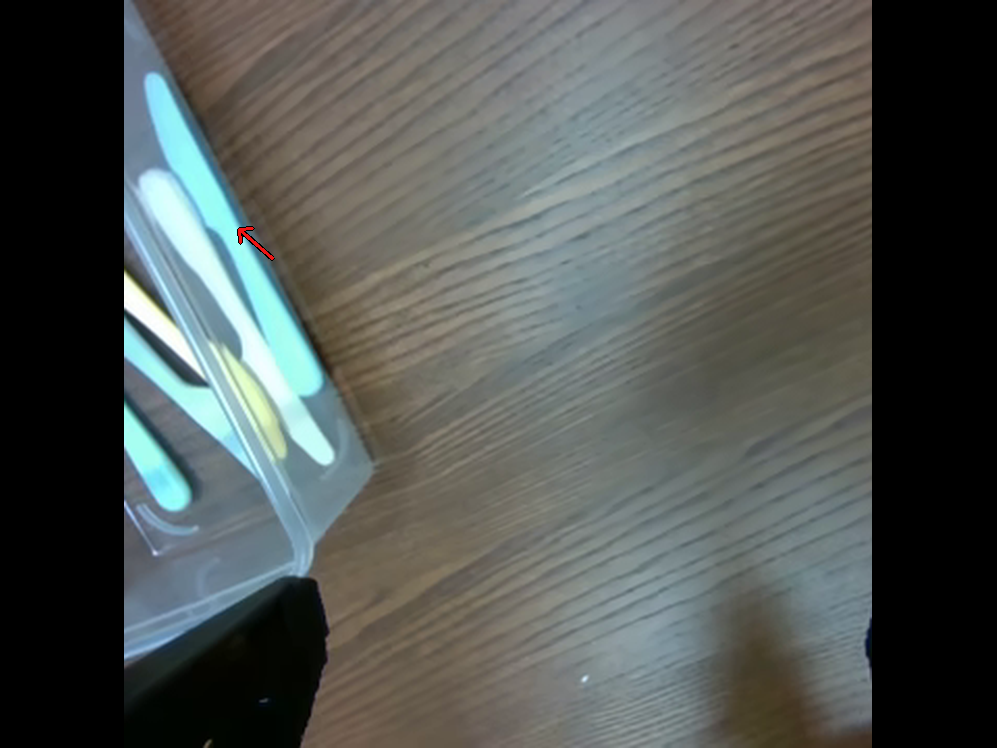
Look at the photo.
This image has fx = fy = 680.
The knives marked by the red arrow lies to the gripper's left.
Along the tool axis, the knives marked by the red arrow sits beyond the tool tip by 27.3 cm.
